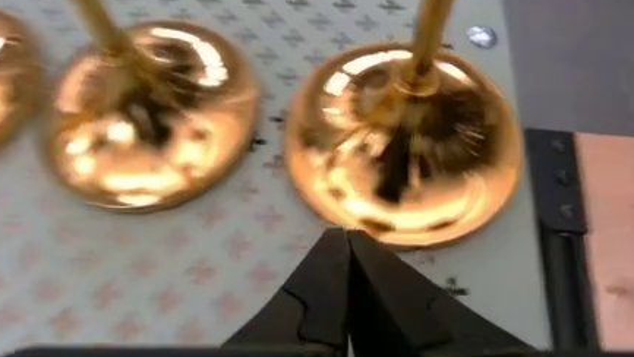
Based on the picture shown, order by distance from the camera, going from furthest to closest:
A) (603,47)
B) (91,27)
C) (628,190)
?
1. (603,47)
2. (628,190)
3. (91,27)

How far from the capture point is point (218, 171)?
5.15 inches

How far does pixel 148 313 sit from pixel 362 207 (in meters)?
0.060

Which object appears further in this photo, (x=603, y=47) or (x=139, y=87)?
(x=603, y=47)

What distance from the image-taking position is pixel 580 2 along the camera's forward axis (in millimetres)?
1502

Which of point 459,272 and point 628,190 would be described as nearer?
point 459,272

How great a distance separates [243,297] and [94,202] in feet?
0.162

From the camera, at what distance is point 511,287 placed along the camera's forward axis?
123mm

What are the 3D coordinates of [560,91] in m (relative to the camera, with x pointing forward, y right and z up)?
(1.353, 0.687, 0.247)

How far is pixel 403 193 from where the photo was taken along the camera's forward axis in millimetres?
124

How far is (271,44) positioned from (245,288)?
0.081m

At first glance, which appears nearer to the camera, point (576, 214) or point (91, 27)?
point (91, 27)

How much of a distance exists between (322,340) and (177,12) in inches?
5.41

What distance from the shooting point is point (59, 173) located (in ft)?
0.432

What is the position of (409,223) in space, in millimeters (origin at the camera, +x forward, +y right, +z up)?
(122, 23, -11)

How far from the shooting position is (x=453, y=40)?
15.7cm

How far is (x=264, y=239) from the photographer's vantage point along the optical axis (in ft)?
0.414

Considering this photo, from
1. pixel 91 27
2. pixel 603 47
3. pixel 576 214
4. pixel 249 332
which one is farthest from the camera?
pixel 603 47

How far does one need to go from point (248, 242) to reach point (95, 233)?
0.042 metres

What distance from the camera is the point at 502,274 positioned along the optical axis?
124mm

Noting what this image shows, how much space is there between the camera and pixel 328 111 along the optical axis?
0.134m

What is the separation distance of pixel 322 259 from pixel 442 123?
0.198ft

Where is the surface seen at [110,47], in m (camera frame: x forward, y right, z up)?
(0.118, -0.052, 0.033)
